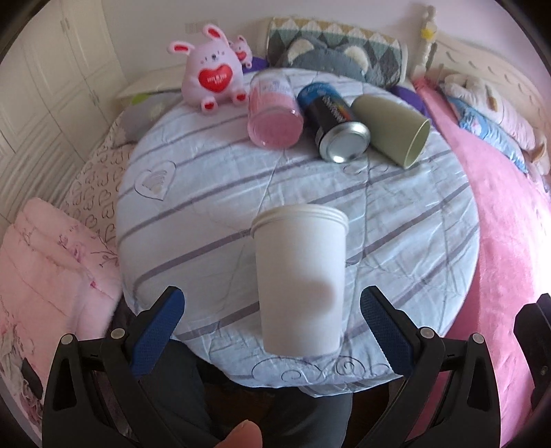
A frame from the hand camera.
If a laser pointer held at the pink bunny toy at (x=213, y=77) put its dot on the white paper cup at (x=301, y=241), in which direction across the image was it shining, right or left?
right
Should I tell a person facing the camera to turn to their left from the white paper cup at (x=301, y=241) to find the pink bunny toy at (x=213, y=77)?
no
